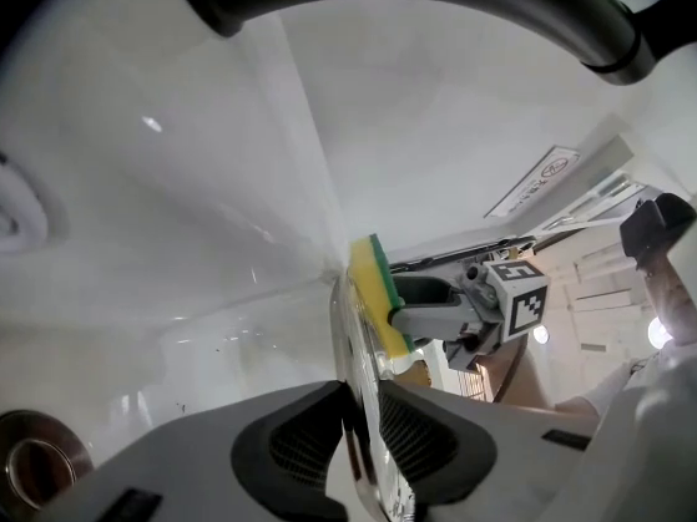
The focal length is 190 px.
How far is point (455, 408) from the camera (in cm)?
6.5
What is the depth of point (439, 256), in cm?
57.3
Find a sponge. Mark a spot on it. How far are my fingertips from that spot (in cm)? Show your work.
Where the fingertips would meet: at (371, 371), depth ≈ 11.0 cm
Sponge: at (370, 273), depth ≈ 17.9 cm
Ahead = object depth - fingertip depth = 17.9 - 11.0 = 6.9 cm
Right of the fingertips ≈ 0.4 cm
Down from the fingertips ≈ -6.4 cm
Total distance = √(ahead² + right² + down²) = √(6.9² + 0.4² + (-6.4)²) = 9.4 cm
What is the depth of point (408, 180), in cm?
23.6
